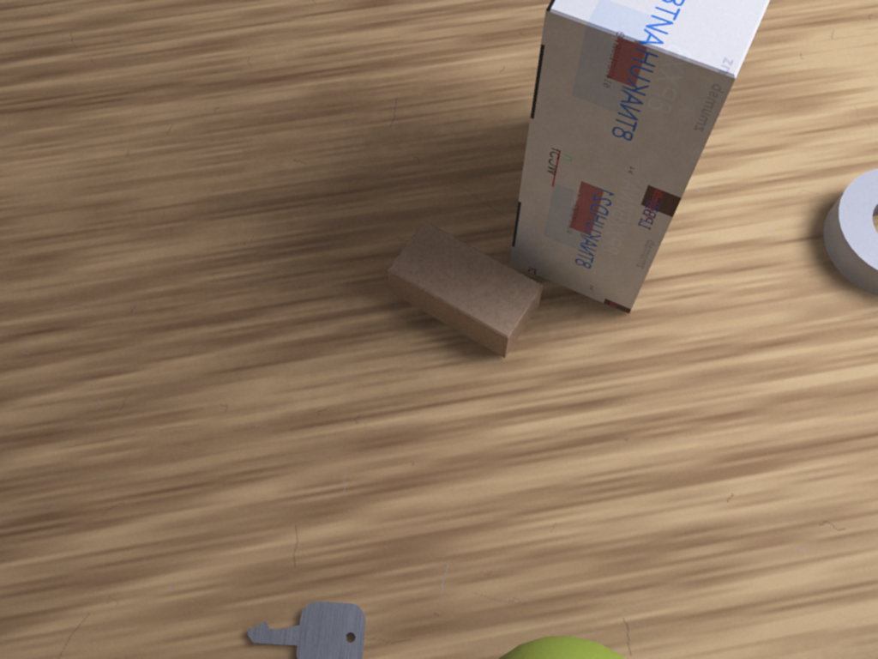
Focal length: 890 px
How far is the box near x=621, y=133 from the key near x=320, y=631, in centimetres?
Best guess: 23.3 cm.
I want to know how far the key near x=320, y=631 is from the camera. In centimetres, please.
Somewhere near 37.0 cm.
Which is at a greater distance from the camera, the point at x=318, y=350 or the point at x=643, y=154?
The point at x=318, y=350 is the more distant one.
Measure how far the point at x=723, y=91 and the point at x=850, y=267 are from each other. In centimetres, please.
Approximately 19.3 cm.
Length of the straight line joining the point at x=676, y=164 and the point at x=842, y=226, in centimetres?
Estimated: 15.4 cm.
